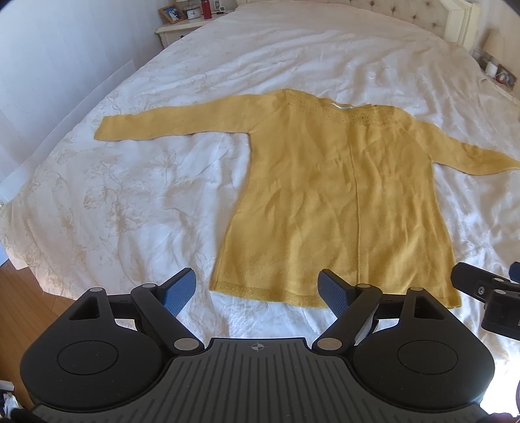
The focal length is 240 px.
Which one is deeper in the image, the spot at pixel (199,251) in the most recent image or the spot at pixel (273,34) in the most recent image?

The spot at pixel (273,34) in the most recent image.

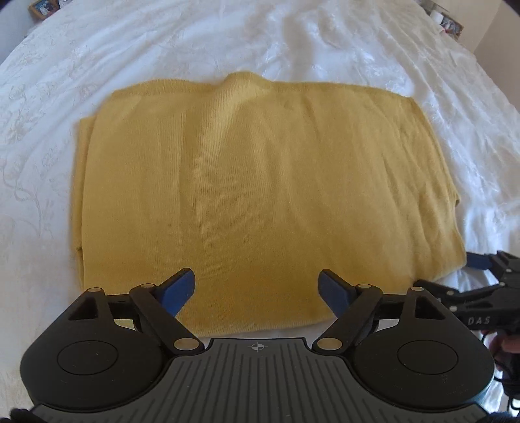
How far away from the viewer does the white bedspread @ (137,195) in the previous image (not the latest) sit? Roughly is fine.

392 mm.

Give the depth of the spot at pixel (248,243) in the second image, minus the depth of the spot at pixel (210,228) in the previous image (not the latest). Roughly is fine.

-197 mm.

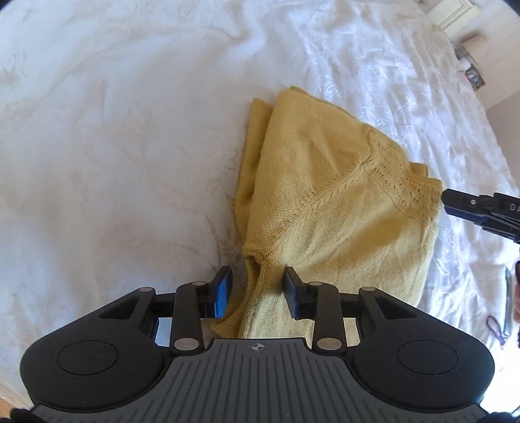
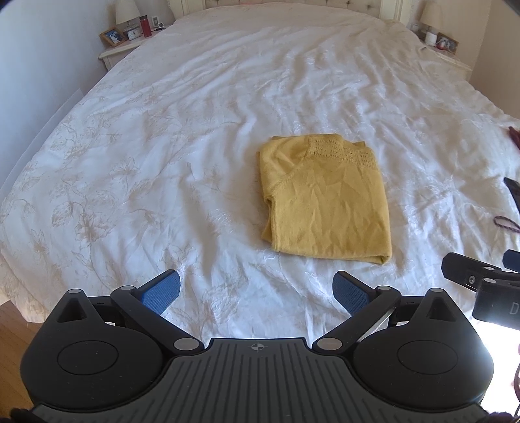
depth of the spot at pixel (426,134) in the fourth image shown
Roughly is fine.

465 mm.

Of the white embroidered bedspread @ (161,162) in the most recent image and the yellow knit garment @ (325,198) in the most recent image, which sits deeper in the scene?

The white embroidered bedspread.

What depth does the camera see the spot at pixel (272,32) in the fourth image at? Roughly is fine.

830 mm.

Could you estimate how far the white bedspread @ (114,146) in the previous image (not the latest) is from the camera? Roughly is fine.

141 mm.

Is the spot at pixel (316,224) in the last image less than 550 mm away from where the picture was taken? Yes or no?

Yes.

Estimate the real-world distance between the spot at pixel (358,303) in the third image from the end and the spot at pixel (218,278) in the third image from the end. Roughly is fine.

104 mm.

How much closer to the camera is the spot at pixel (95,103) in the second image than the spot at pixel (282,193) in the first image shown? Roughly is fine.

195 mm.

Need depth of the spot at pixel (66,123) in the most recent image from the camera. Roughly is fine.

493 mm.

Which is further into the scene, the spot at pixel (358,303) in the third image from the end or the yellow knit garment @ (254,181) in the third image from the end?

The yellow knit garment @ (254,181) in the third image from the end.

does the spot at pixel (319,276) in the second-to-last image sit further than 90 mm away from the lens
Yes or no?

Yes.

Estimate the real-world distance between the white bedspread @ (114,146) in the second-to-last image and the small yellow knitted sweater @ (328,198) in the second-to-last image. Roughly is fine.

151 mm.

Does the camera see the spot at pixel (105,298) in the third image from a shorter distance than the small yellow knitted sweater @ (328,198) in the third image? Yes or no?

Yes.

